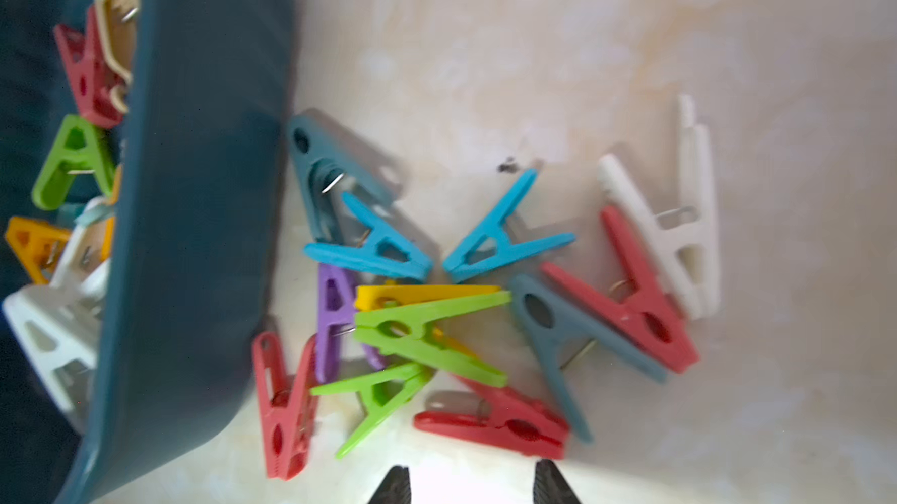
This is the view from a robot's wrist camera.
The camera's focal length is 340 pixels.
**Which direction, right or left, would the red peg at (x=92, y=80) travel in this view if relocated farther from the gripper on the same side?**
left

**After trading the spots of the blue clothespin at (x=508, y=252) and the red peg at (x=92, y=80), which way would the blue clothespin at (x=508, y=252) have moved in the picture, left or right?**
left

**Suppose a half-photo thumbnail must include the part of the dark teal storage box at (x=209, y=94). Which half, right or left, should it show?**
left

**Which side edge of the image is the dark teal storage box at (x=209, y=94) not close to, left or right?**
right

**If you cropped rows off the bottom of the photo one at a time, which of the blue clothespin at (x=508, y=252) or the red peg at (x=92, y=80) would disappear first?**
the blue clothespin

